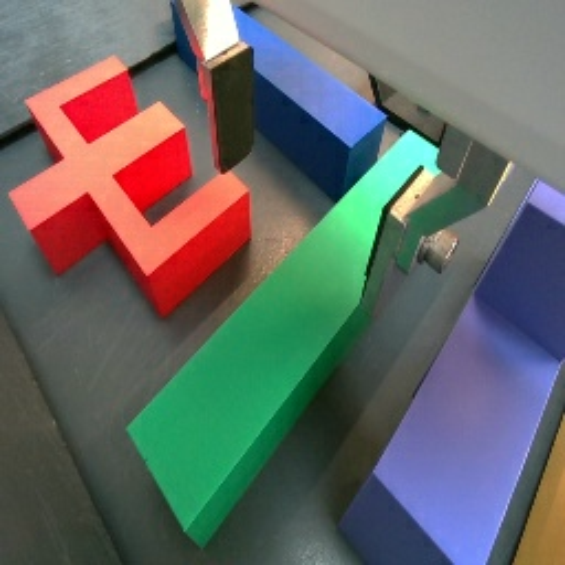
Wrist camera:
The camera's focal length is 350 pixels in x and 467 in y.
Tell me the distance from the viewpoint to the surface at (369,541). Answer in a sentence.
In this image, the depth of the surface at (369,541) is roughly 12.4 centimeters.
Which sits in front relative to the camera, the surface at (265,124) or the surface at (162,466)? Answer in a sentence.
Comparing the surface at (265,124) and the surface at (162,466), the smaller distance from the camera belongs to the surface at (162,466).
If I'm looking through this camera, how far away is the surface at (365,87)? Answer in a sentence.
In this image, the depth of the surface at (365,87) is roughly 30.2 centimeters.
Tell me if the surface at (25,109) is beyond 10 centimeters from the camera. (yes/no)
yes
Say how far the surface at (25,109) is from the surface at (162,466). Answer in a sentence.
A string stretched from the surface at (25,109) to the surface at (162,466) would measure 24.9 centimeters.
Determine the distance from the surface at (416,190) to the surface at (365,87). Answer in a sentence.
Taking depth into account, the surface at (416,190) and the surface at (365,87) are 22.1 centimeters apart.
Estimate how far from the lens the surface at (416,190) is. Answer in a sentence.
The surface at (416,190) sits 11.2 centimeters from the camera.
